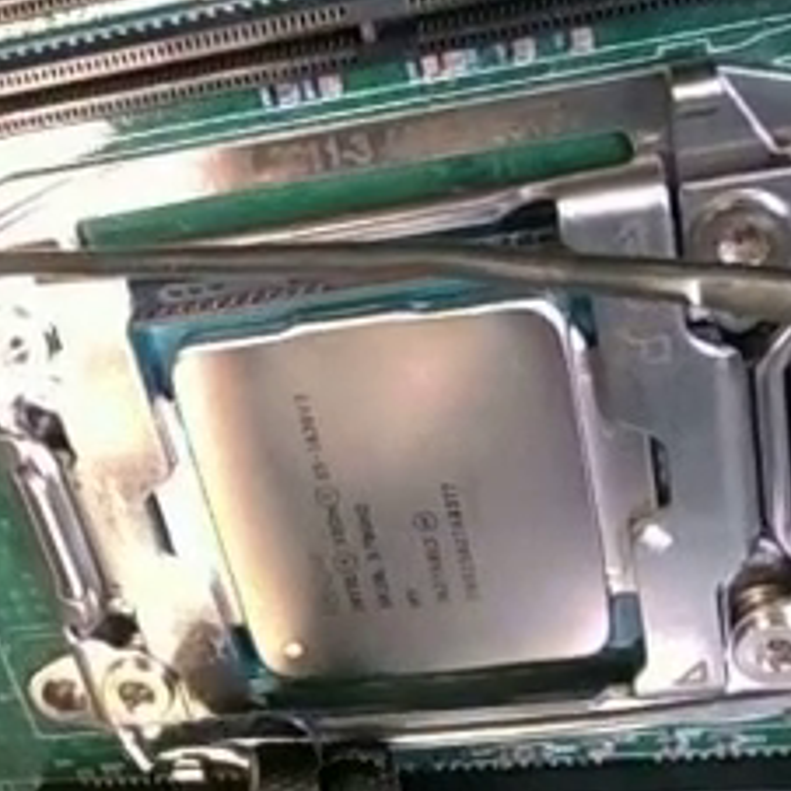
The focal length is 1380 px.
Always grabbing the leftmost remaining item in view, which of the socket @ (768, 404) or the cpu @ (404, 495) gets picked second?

the socket

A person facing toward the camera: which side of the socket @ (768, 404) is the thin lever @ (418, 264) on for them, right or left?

right

